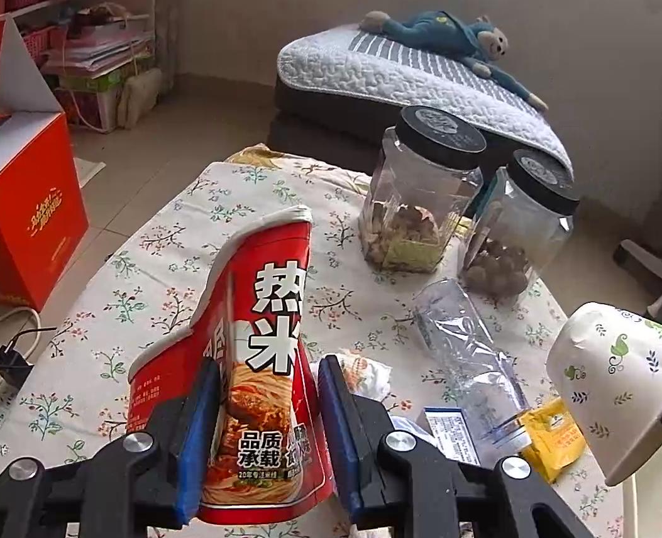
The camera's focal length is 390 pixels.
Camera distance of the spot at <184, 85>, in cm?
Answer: 121.3 centimeters
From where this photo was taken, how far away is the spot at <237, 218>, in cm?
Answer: 44.6 centimeters
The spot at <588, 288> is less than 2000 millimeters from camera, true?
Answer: Yes
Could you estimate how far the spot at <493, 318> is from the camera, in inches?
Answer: 16.5 inches
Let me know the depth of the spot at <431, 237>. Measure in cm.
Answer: 41.0 centimeters
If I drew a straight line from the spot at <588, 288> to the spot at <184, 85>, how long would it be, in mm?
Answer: 1494 millimeters
